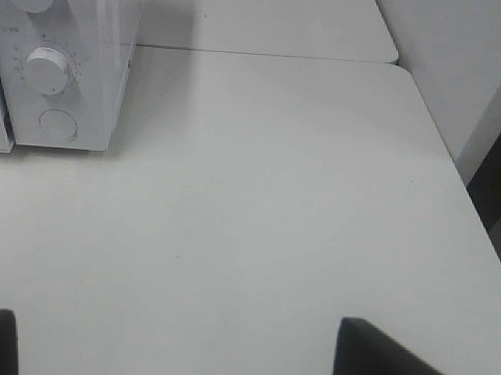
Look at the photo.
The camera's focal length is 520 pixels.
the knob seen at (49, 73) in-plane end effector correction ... Left by 10.5 cm; up by 2.7 cm.
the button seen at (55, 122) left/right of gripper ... Left.
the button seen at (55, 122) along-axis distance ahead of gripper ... 39.5 cm.
